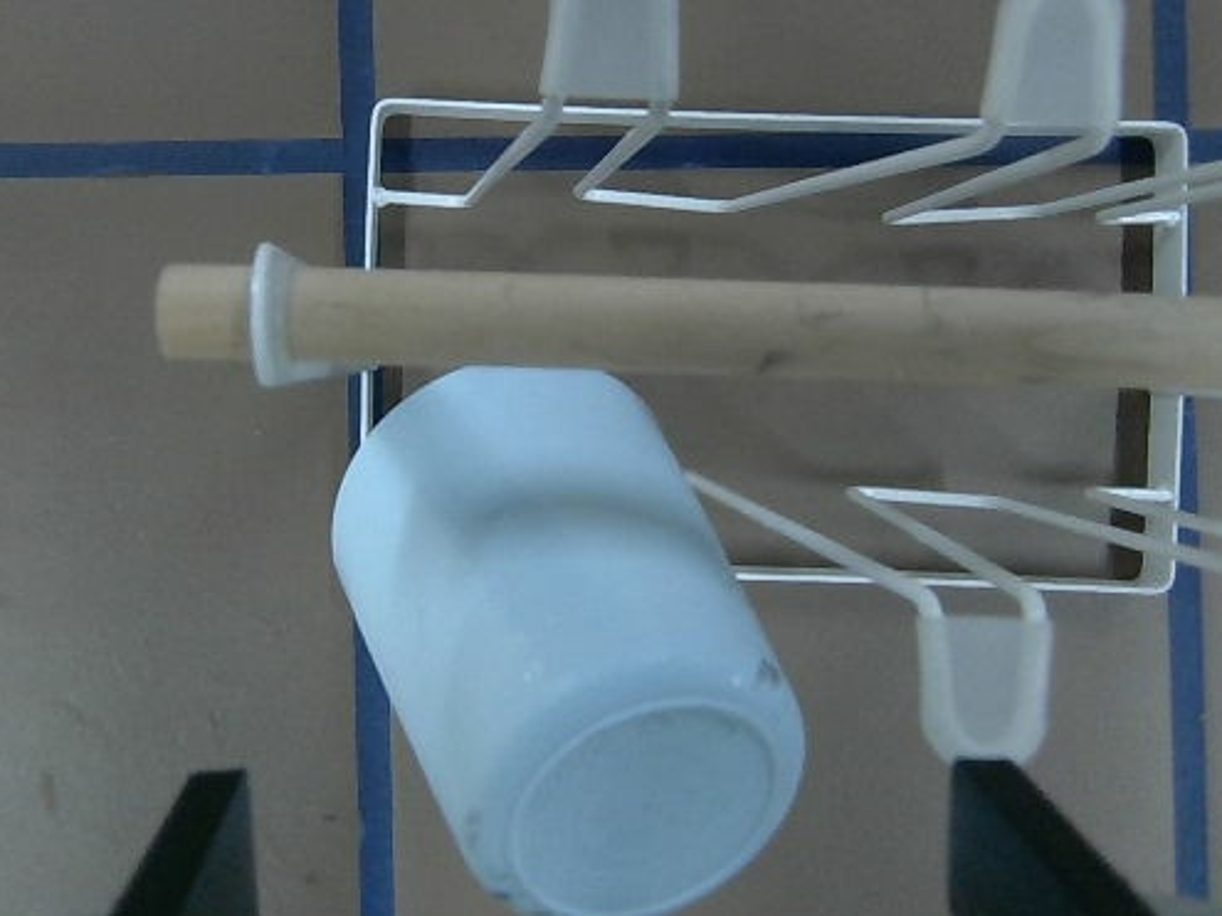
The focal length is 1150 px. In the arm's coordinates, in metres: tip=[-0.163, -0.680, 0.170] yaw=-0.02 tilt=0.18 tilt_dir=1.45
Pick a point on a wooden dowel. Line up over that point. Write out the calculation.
Wooden dowel: pixel (346, 314)
Going straight down, the gripper lands at: (583, 756)
Gap right in the picture ~ -0.032 m
Gap up in the picture ~ 0.066 m
Picture right, in the arm's axes = (cos(yaw), sin(yaw)) = (cos(-0.02), sin(-0.02)) = (1.000, -0.020)
Picture up, in the arm's axes = (-sin(yaw), cos(yaw)) = (0.020, 1.000)
Move = gap right * picture right + gap up * picture up = -0.032 * (1.000, -0.020) + 0.066 * (0.020, 1.000) = (-0.031, 0.067) m
New position = tip + move = (-0.163, -0.680) + (-0.031, 0.067) = (-0.194, -0.613) m
Length of the move = sqrt((-0.031)**2 + 0.067**2) = 0.074 m
Lined up before moving (within 0.02 m)? 0.074 >= 0.02, so no
